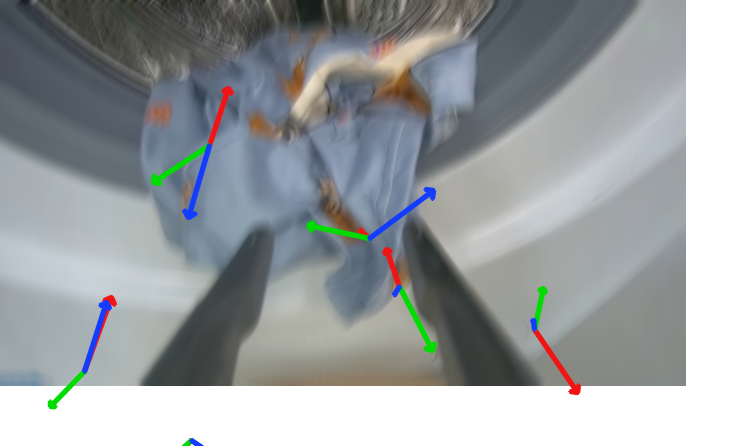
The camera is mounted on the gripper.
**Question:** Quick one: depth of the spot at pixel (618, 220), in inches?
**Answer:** 8.3

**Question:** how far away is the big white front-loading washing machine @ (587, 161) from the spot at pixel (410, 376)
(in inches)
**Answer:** 8.5

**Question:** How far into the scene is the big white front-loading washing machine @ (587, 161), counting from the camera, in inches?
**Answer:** 7.5

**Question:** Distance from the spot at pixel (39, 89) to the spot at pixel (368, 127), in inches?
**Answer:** 6.7

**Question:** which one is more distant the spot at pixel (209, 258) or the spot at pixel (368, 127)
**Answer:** spot at pixel (368, 127)

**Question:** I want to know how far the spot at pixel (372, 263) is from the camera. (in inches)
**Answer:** 6.2

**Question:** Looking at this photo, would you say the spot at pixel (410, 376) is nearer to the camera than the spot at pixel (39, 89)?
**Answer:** No

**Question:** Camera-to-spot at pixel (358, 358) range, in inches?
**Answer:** 13.0

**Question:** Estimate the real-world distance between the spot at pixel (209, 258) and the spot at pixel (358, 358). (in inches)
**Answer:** 9.7

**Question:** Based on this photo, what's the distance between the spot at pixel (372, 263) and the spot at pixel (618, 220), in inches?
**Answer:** 6.9

